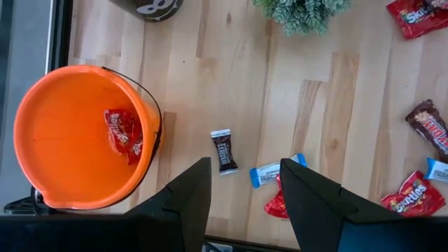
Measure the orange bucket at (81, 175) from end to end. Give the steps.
True size ~ 17.0 cm
Edges: (27, 92), (137, 185)
Size in the image = sqrt((137 - 27)**2 + (185 - 92)**2) = 144 px
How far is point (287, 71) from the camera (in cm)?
36.6
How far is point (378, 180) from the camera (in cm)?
36.1
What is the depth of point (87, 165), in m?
0.328
